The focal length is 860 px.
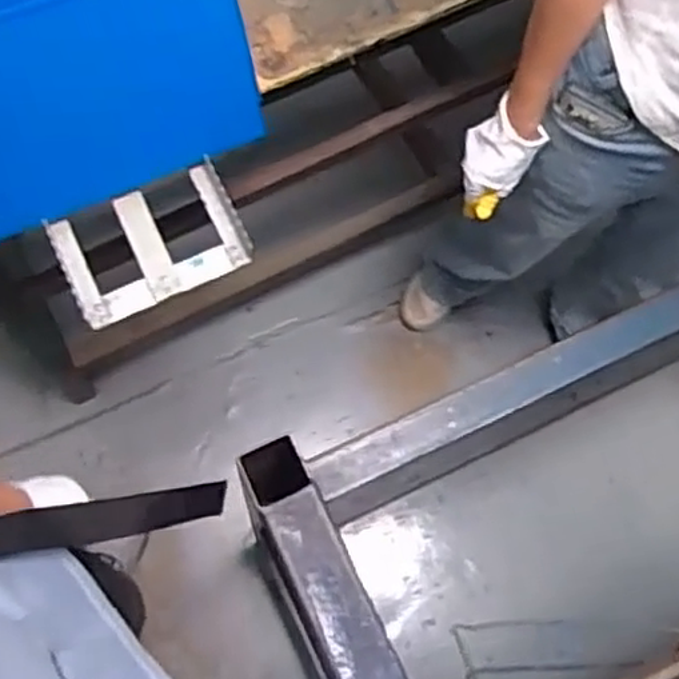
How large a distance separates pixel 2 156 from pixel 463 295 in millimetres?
1018

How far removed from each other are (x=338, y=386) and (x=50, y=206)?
881mm

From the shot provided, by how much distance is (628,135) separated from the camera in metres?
0.896

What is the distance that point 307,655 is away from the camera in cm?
145.3

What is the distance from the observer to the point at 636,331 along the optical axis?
982 millimetres

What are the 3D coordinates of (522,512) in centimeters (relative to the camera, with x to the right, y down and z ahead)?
(33.7, 31.8, 161.7)

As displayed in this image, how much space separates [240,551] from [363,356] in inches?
16.63

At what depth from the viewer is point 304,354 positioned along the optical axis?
1648mm

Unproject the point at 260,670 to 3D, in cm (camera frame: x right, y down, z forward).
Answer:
(-13.2, 54.8, 146.0)

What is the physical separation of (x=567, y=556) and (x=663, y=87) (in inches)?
38.35

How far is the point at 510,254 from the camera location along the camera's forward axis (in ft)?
4.022

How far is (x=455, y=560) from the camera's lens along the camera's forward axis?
1.561 metres

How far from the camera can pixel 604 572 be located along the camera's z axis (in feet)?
5.018

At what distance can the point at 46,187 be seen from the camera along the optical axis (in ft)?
2.707

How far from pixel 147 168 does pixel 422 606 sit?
0.988 meters

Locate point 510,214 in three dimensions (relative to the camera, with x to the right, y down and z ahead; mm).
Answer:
(235, -174, 1186)

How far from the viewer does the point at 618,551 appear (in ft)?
5.058
